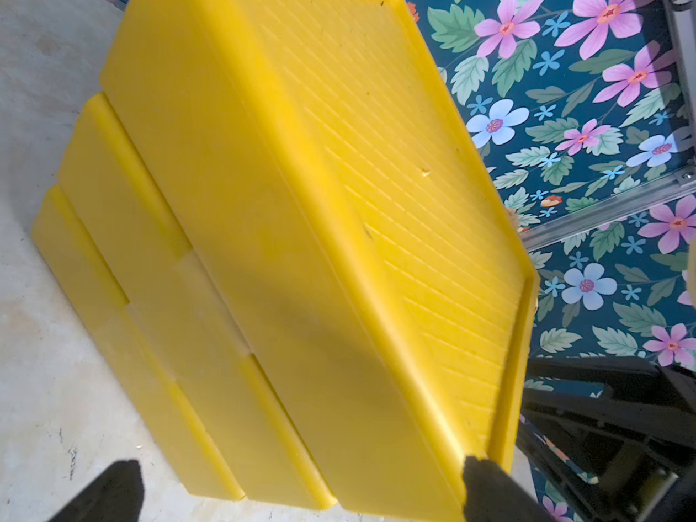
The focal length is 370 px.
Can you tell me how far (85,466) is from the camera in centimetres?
21.4

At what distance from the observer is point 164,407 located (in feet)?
0.68

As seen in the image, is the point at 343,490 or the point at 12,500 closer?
the point at 343,490

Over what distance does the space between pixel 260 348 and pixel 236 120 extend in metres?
0.08

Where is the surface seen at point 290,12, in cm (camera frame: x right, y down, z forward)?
(-2.2, -8.5, 13.6)

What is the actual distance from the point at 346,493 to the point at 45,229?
0.22 meters

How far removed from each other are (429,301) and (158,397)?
6.55 inches

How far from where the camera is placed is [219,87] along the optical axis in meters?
0.11

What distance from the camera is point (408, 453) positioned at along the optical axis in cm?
12.6

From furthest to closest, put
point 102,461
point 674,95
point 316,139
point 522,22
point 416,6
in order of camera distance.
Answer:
point 674,95 → point 522,22 → point 416,6 → point 102,461 → point 316,139

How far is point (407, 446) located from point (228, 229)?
91 millimetres

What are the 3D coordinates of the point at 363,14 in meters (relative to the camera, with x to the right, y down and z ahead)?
(0.006, -0.117, 0.192)

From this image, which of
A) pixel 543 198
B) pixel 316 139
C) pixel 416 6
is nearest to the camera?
pixel 316 139

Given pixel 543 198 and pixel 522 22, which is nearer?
pixel 522 22

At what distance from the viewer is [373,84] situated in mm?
172

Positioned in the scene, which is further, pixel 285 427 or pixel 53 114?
pixel 53 114

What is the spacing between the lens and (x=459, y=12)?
0.45 meters

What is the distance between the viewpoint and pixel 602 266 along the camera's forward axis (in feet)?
2.61

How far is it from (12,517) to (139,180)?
0.651 ft

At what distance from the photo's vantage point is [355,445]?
0.14 m

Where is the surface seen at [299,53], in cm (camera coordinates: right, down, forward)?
(-1.8, -7.0, 13.3)

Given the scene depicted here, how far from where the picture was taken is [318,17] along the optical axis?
15.3cm

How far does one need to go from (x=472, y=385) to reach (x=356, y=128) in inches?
4.20
